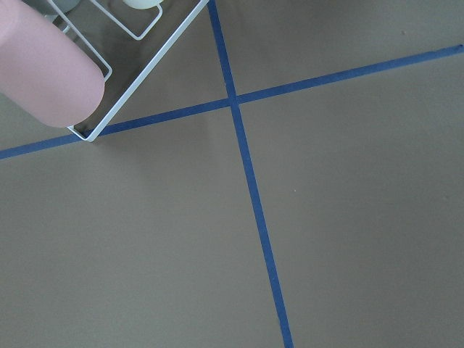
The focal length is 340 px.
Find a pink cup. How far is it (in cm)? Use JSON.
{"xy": [48, 76], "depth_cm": 27.2}
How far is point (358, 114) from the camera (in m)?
0.380
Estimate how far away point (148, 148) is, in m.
0.385
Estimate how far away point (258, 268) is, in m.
0.378
